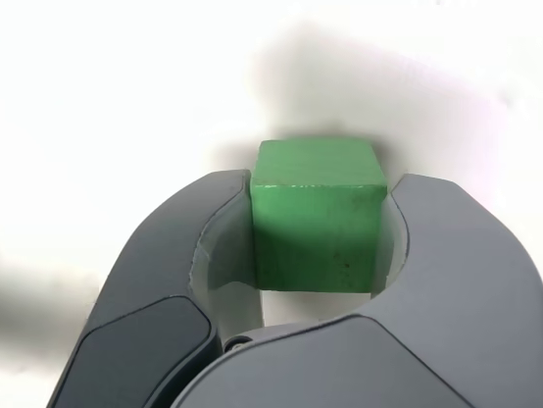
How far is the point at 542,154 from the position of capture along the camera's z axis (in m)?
0.191

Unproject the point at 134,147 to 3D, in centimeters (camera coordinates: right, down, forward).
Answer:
(-7.3, -3.0, 20.1)

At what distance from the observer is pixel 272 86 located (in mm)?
183

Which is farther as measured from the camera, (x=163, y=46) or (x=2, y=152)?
(x=2, y=152)

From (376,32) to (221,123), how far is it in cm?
8.2

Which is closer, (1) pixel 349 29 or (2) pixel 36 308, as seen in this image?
(1) pixel 349 29

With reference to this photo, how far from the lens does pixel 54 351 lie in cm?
28.4

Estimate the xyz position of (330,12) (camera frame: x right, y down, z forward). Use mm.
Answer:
(25, -83, 167)

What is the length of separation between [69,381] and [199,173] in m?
0.153

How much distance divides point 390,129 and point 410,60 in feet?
0.106

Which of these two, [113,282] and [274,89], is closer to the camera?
[113,282]

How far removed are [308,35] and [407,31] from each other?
4.3cm

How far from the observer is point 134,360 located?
0.063 m

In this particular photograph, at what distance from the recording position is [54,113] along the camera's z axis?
194mm

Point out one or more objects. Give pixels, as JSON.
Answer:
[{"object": "solid green cube", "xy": [318, 225]}]

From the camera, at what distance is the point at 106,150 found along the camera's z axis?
0.203 m

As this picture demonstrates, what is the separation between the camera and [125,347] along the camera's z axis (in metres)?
0.065

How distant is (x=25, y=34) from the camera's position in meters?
0.177
